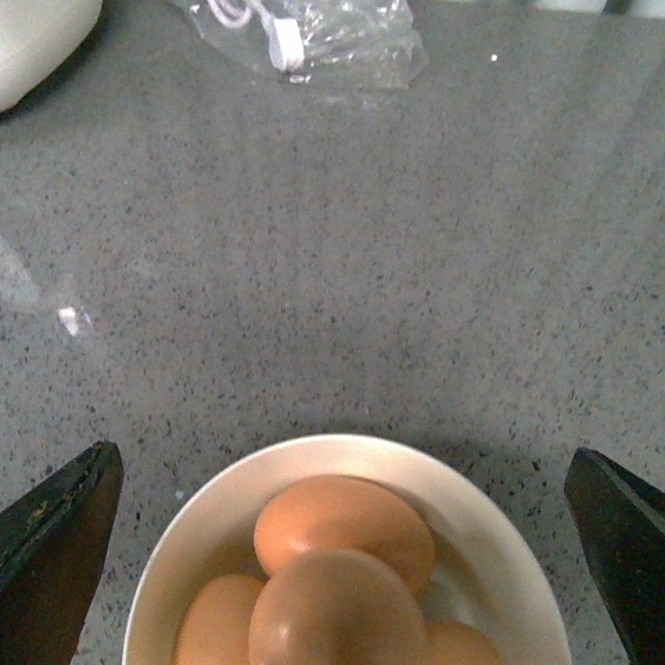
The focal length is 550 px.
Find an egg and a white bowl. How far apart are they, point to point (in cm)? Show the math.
Egg: at (324, 511), depth ~ 16.6 cm
White bowl: at (488, 585), depth ~ 16.4 cm
Difference across the image ~ 5.3 cm
Depth difference = 16.6 - 16.4 = 0.2 cm
Distance = sqrt(difference across the image**2 + depth difference**2) = sqrt(5.3**2 + 0.2**2) = 5.3 cm
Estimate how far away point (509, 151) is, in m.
0.338
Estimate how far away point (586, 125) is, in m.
0.353
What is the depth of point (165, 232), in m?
0.301
